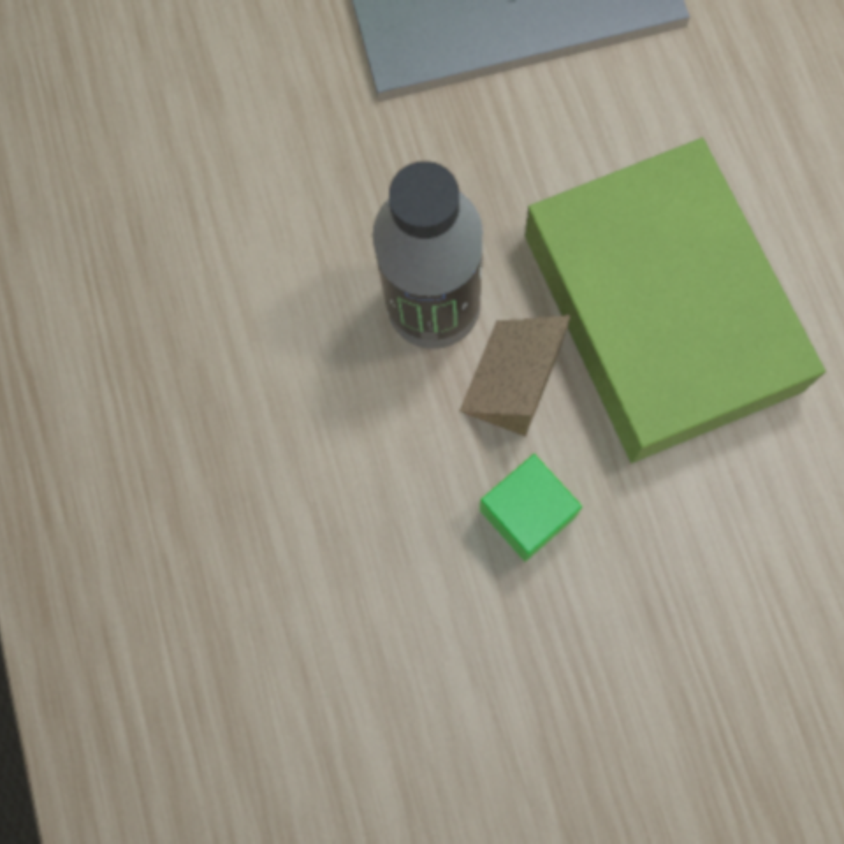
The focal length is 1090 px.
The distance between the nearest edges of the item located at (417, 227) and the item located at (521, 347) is 1 cm.
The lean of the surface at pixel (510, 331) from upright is 39°.
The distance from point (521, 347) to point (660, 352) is 7 cm.
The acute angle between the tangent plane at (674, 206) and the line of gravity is 90°.
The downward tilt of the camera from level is 76°.
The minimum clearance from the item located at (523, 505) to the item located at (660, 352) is 4 cm.
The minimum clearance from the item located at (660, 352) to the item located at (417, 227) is 3 cm.
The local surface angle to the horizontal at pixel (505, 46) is 0°.
